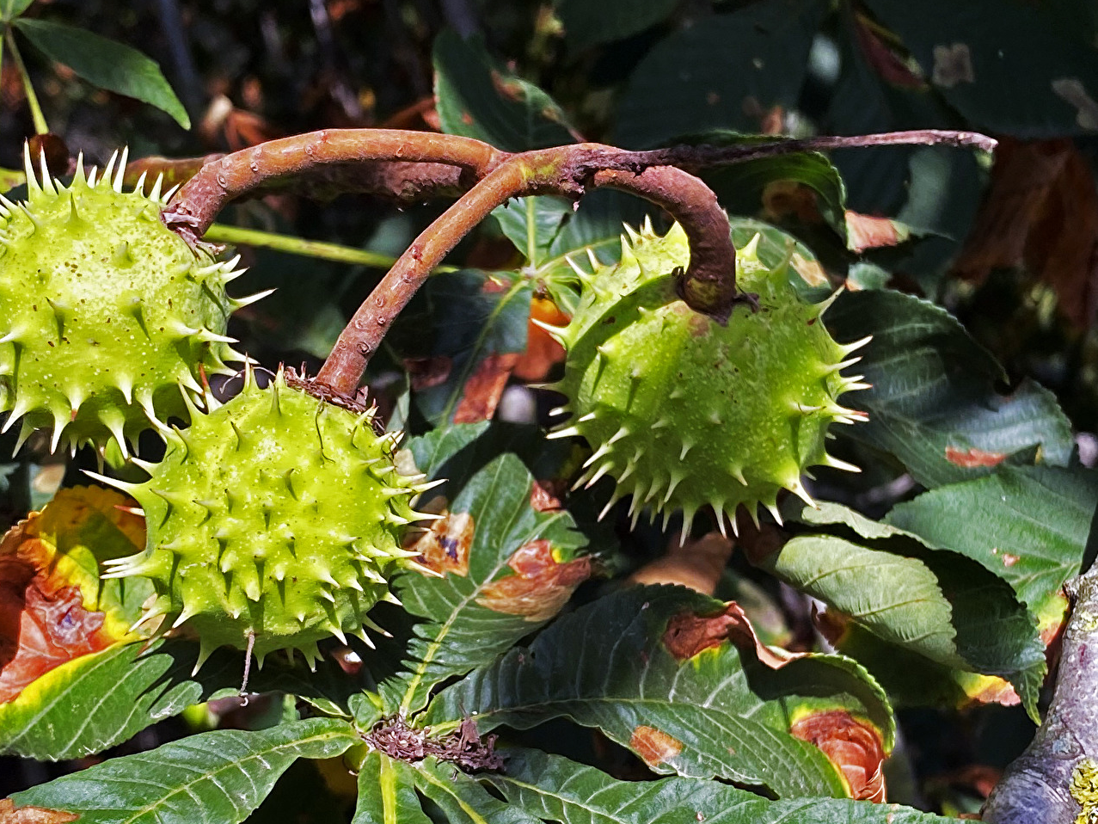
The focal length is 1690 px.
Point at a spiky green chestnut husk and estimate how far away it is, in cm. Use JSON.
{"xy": [272, 522], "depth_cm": 28.1}
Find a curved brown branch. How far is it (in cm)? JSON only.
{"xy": [491, 192], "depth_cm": 29.9}
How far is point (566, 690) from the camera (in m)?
0.321
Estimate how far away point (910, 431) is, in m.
0.357
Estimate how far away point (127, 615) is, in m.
0.330
